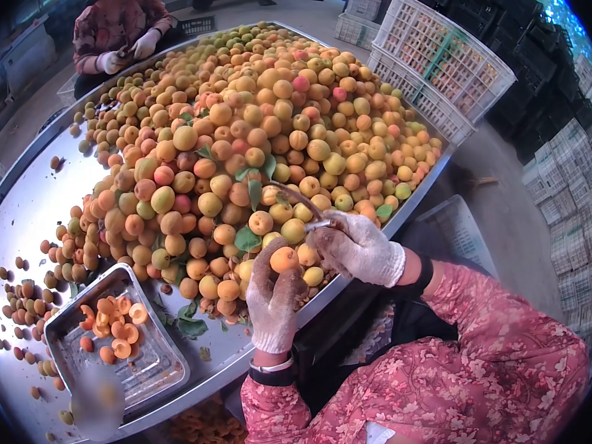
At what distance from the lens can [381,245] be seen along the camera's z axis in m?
0.238

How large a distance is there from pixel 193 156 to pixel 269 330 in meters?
0.312

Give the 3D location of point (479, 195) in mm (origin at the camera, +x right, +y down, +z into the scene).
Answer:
(1272, -170, 1185)

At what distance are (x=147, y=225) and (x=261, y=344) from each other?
0.967 ft

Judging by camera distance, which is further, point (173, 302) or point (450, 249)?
point (450, 249)

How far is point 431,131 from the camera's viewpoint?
0.668 meters

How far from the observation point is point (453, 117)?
606 millimetres

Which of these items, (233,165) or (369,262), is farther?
(233,165)

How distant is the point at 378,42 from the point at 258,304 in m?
0.930

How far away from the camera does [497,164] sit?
150.1cm

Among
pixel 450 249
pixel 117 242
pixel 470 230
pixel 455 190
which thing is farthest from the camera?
pixel 455 190

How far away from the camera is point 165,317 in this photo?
353 millimetres

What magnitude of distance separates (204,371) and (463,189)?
5.064 ft

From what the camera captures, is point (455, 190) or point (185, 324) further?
point (455, 190)

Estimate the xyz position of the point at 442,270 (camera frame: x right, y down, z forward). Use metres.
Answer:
(0.196, 0.067, 0.254)

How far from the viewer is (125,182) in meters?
0.326

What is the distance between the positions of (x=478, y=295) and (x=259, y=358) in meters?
0.317

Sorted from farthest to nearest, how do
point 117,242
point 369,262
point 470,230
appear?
point 470,230
point 117,242
point 369,262

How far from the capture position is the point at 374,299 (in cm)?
55.9

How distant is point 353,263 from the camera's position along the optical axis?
23.2 cm

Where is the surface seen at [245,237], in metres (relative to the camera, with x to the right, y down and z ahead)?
(-0.087, 0.028, 0.384)

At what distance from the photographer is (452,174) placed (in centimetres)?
118.2

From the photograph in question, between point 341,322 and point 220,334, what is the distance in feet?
1.221
